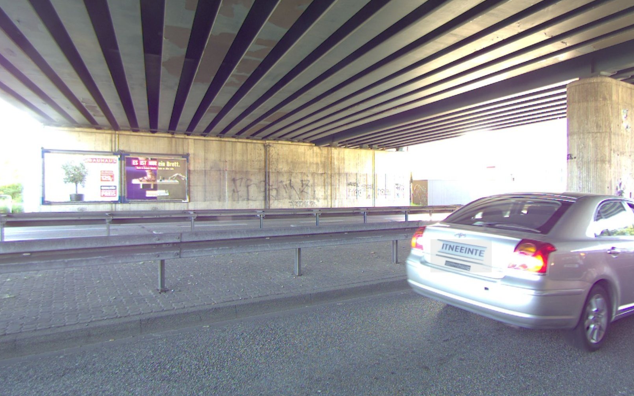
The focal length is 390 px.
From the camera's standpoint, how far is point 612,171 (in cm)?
1249

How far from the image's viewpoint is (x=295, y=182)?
94.5ft

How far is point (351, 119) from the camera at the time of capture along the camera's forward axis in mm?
22692

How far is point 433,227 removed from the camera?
4.18m

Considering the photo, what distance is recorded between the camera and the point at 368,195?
32427 millimetres

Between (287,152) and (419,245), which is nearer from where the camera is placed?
(419,245)

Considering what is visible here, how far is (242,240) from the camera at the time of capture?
16.7 ft

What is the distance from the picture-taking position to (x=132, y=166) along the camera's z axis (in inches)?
905

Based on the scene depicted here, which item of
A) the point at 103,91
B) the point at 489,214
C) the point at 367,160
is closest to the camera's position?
the point at 489,214

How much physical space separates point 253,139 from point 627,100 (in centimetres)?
2047

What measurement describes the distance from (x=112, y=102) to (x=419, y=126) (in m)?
18.1

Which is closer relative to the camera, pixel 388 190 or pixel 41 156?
pixel 41 156

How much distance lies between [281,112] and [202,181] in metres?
8.61

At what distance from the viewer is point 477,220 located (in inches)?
152

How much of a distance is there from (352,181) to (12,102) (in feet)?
72.4

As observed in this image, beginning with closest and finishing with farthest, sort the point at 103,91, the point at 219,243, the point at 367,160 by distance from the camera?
the point at 219,243
the point at 103,91
the point at 367,160

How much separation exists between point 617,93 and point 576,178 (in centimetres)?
305

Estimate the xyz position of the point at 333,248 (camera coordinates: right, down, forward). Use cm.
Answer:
(33, 101, 819)

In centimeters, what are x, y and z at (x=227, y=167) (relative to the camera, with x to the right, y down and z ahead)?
(-601, -200, 2605)

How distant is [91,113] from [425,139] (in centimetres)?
2347

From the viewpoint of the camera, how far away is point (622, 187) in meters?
13.0

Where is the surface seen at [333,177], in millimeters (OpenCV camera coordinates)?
(1290, -1531, 30598)

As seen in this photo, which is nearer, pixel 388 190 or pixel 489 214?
pixel 489 214
